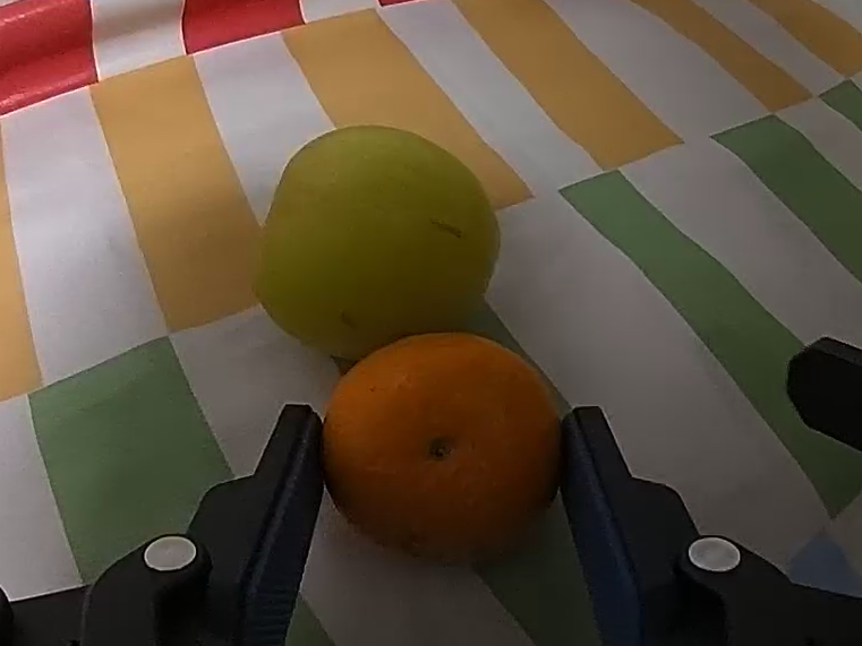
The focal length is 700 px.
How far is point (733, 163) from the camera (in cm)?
21.2
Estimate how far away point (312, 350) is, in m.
0.152
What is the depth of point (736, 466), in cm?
14.2
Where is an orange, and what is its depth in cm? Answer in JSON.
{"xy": [444, 453], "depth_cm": 10.4}
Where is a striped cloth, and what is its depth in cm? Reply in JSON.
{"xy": [133, 204], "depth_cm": 17.4}
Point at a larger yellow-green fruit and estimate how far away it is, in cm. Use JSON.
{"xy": [376, 260], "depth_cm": 12.3}
